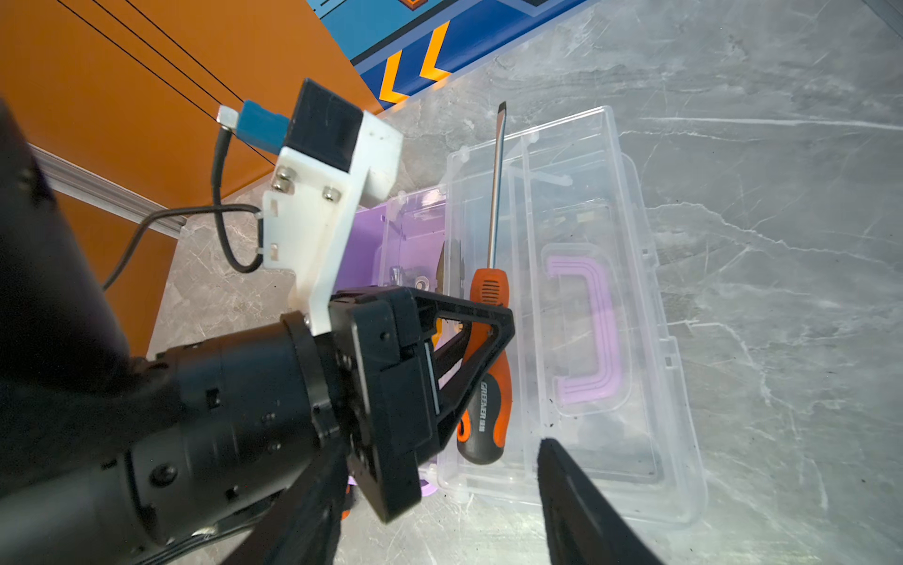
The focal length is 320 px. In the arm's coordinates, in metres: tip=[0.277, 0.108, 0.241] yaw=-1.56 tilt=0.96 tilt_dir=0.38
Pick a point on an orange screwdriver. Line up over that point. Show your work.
Orange screwdriver: pixel (481, 428)
Spot straight below the gripper: (553, 429)
Error right in the image ≈ -0.015 m
Error up in the image ≈ 0.004 m
Image right, in the arm's axes = (cos(yaw), sin(yaw)) = (cos(-1.56), sin(-1.56)) = (0.011, -1.000)
Image up, in the arm's axes = (-sin(yaw), cos(yaw)) = (1.000, 0.011)
Move = error right × image right + error up × image up = -0.015 × (0.011, -1.000) + 0.004 × (1.000, 0.011) = (0.004, 0.015) m
Target = tip + move = (0.277, 0.108) + (0.004, 0.015) = (0.281, 0.123) m
Length of the move = √(0.004² + 0.015²) = 0.016 m
Lined up before moving (within 0.02 m)? 0.016 < 0.02, so yes
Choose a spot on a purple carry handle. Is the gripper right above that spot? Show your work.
Purple carry handle: pixel (578, 389)
Spot straight below the gripper: (553, 429)
Error right in the image ≈ 0.026 m
Error up in the image ≈ 0.031 m
Image right, in the arm's axes = (cos(yaw), sin(yaw)) = (cos(-1.56), sin(-1.56)) = (0.011, -1.000)
Image up, in the arm's axes = (-sin(yaw), cos(yaw)) = (1.000, 0.011)
Move = error right × image right + error up × image up = 0.026 × (0.011, -1.000) + 0.031 × (1.000, 0.011) = (0.031, -0.026) m
Target = tip + move = (0.277, 0.108) + (0.031, -0.026) = (0.308, 0.082) m
Length of the move = √(0.031² + (-0.026)²) = 0.040 m
Lined up (within 0.02 m)? 0.040 ≥ 0.02, so no
